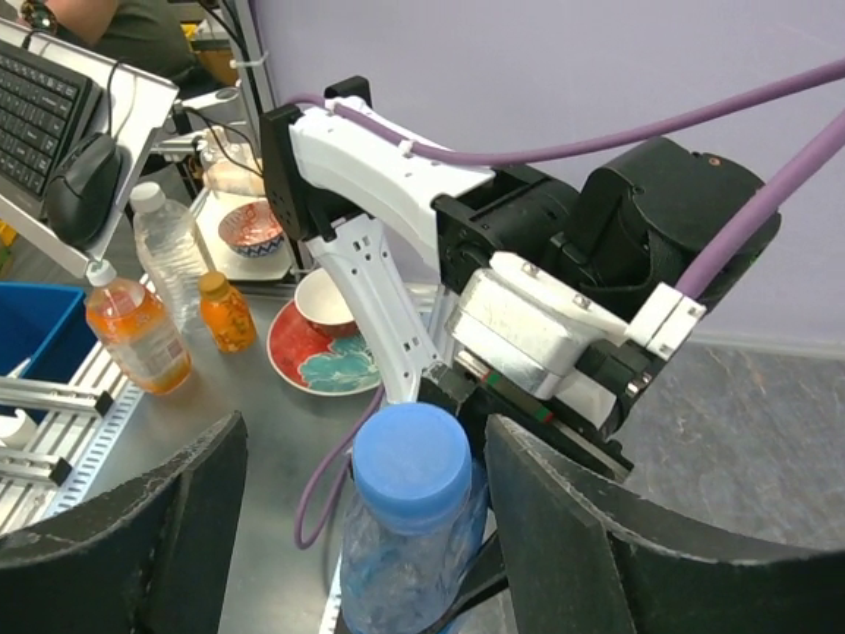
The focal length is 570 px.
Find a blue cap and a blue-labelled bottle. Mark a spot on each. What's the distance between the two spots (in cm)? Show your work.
Blue cap: pixel (410, 447), depth ≈ 15.4 cm
Blue-labelled bottle: pixel (416, 511), depth ≈ 15.0 cm
Offset across the image ≈ 1.6 cm
Depth offset = 15.4 - 15.0 = 0.4 cm
Distance = sqrt(offset across the image^2 + depth offset^2) = sqrt(1.6^2 + 0.4^2) = 1.6 cm
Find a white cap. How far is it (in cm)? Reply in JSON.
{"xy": [147, 196], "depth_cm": 71.5}
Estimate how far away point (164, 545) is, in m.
0.09
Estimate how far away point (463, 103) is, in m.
0.66
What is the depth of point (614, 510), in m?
0.09
